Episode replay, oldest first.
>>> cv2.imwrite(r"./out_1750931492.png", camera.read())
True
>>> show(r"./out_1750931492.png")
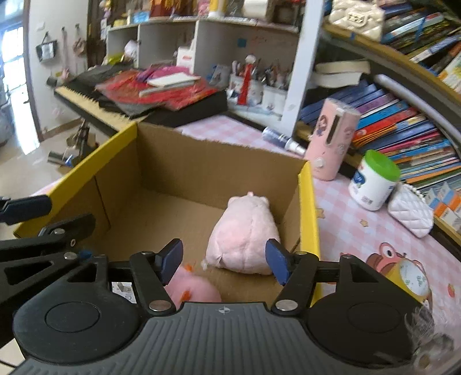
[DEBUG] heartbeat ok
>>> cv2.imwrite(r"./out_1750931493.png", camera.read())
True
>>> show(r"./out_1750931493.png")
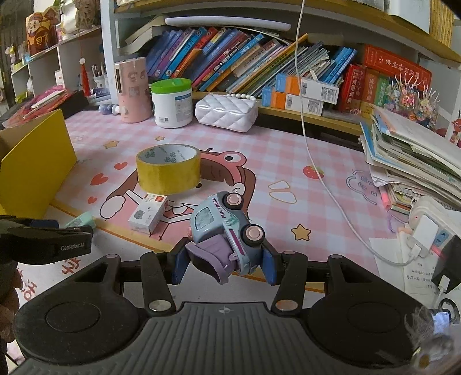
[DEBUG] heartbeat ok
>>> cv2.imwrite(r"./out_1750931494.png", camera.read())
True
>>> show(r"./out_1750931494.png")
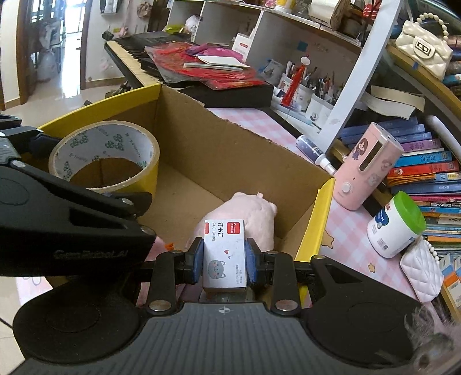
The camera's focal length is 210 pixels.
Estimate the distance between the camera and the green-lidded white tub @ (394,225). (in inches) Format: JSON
{"value_in": 11.1}
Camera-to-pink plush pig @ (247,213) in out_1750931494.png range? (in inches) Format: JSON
{"value_in": 7.8}
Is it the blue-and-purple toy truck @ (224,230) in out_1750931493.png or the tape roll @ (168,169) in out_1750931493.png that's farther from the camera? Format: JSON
{"value": "tape roll"}
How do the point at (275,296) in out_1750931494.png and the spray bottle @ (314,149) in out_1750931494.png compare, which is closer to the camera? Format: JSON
{"value": "point at (275,296) in out_1750931494.png"}
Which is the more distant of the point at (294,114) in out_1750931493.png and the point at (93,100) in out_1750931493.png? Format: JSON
{"value": "point at (93,100) in out_1750931493.png"}
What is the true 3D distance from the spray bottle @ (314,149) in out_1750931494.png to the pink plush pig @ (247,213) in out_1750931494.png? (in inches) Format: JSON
{"value_in": 12.9}
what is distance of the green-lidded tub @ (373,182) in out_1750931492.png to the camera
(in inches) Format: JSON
{"value_in": 13.7}
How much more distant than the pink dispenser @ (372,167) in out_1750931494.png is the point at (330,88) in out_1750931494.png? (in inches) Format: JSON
{"value_in": 10.9}
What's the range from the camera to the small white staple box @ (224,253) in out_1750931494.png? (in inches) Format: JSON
{"value_in": 5.2}
